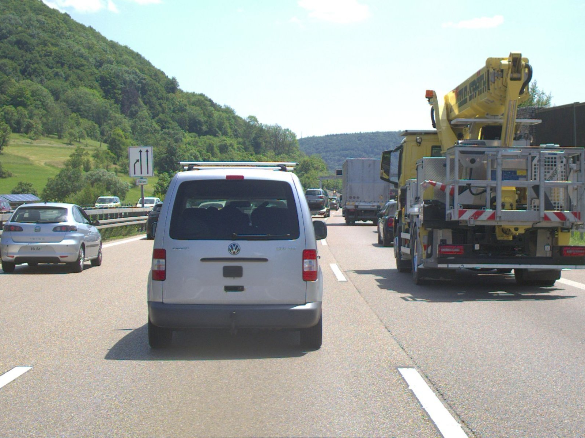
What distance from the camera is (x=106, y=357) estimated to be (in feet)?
38.6

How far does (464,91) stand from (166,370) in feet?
46.9

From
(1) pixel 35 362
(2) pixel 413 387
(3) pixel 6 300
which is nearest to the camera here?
(2) pixel 413 387

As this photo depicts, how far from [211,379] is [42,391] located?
146 cm

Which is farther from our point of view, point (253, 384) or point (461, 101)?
point (461, 101)

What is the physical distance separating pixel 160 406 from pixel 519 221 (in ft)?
34.8

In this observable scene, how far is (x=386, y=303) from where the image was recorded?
18.0m

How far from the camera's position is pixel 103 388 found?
992 centimetres

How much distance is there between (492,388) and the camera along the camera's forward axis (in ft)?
32.8

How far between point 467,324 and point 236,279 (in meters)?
4.45

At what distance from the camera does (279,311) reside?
11.7 meters

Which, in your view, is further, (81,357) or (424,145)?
(424,145)

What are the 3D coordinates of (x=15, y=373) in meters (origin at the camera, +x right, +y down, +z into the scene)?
(-2.36, 1.32, 10.69)

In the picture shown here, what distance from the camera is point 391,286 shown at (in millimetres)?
21162

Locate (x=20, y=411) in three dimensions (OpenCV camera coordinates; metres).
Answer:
(-1.95, 1.37, 8.98)

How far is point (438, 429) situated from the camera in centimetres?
822

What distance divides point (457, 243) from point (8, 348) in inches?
384

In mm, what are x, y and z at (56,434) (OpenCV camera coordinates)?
(-1529, 1390, 8124)

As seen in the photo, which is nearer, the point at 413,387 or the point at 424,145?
the point at 413,387

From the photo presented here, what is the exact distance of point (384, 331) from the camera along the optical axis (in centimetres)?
1422

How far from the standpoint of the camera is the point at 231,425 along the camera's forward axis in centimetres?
835

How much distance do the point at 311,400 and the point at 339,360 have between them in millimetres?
2285

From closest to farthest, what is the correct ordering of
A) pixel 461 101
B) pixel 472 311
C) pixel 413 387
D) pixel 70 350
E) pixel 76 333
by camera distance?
pixel 413 387 < pixel 70 350 < pixel 76 333 < pixel 472 311 < pixel 461 101
